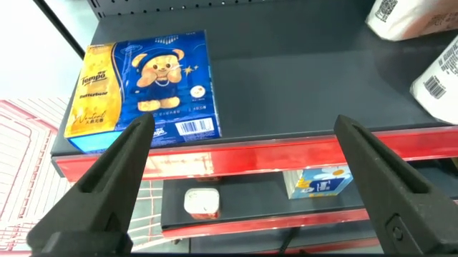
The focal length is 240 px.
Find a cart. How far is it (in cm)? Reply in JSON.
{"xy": [21, 135], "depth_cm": 74.8}
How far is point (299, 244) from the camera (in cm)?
101.9
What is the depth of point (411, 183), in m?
0.08
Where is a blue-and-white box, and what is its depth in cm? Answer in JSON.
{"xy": [320, 183], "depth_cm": 56.8}
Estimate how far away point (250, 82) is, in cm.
32.8
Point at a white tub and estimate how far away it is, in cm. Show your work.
Pixel: (202, 203)
Edges: (184, 203), (219, 203)
Size in pixels = 219 − 184 = 35 px
Physical size ≈ 8.7 cm
Depth = focal length × physical size / size in pixels = 240 × 8.7 / 35 = 59.7 cm
